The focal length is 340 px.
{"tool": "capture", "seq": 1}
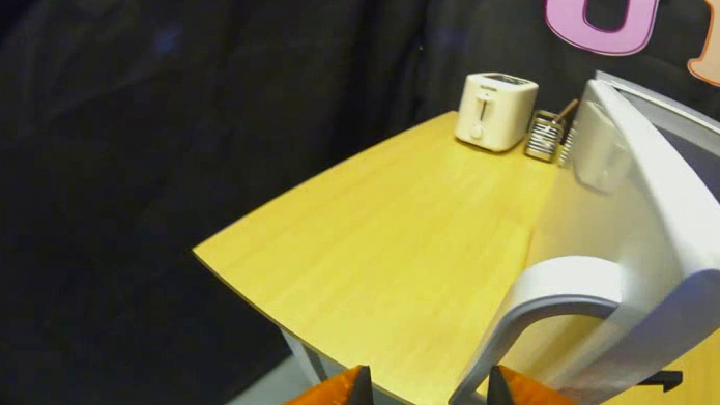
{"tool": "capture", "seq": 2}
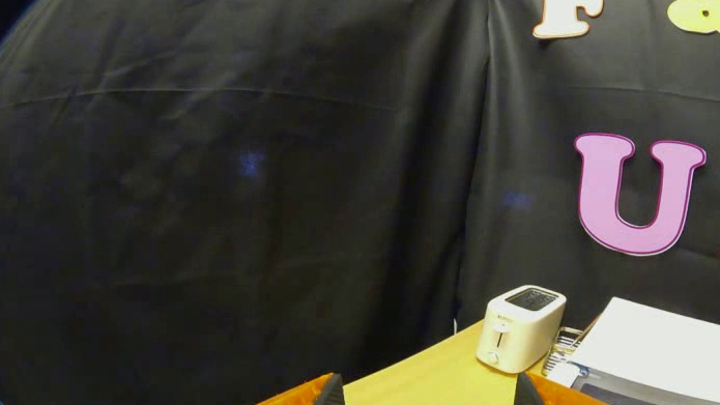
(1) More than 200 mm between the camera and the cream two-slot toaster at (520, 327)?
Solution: Yes.
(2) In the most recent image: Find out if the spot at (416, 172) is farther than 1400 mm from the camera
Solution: No.
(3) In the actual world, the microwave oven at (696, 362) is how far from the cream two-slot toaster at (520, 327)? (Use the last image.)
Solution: ~340 mm.
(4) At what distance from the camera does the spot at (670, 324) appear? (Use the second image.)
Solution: ~266 mm.
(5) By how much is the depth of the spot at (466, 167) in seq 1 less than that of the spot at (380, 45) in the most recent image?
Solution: 139 mm.
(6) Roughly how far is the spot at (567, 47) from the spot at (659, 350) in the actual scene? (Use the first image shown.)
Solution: ~830 mm.
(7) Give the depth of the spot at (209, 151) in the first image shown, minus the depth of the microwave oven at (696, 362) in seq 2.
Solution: 376 mm.
